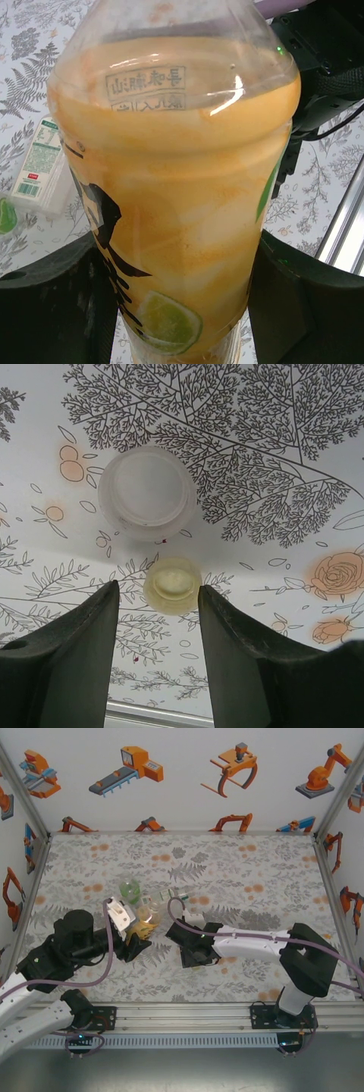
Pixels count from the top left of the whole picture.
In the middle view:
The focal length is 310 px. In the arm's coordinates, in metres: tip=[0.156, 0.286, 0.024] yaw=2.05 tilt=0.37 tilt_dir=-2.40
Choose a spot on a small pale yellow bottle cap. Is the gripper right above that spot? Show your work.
Small pale yellow bottle cap: at (172, 584)
Where the gripper would land: (160, 578)
Gap right in the image ~ 0.007 m
Gap up in the image ~ -0.002 m
Image right, in the arm's axes = (cos(yaw), sin(yaw)) = (cos(2.05), sin(2.05)) = (-0.461, 0.887)
Image up, in the arm's axes = (-sin(yaw), cos(yaw)) = (-0.887, -0.461)
Move = gap right * image right + gap up * image up = 0.007 * (-0.461, 0.887) + (-0.002) * (-0.887, -0.461) = (-0.001, 0.007) m
New position = tip + move = (0.156, 0.286) + (-0.001, 0.007) = (0.155, 0.293) m
Length of the move = sqrt((-0.001)**2 + 0.007**2) = 0.007 m
Lined up (within 0.02 m)? 0.007 < 0.02, so yes
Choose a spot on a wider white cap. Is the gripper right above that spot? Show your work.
Wider white cap: at (147, 494)
Where the gripper would land: (160, 578)
Gap right in the image ~ -0.006 m
Gap up in the image ~ 0.045 m
Image right, in the arm's axes = (cos(yaw), sin(yaw)) = (cos(2.05), sin(2.05)) = (-0.461, 0.887)
Image up, in the arm's axes = (-sin(yaw), cos(yaw)) = (-0.887, -0.461)
Move = gap right * image right + gap up * image up = -0.006 * (-0.461, 0.887) + 0.045 * (-0.887, -0.461) = (-0.037, -0.026) m
New position = tip + move = (0.156, 0.286) + (-0.037, -0.026) = (0.119, 0.260) m
Length of the move = sqrt((-0.037)**2 + (-0.026)**2) = 0.045 m
Lined up (within 0.02 m)? 0.045 >= 0.02, so no
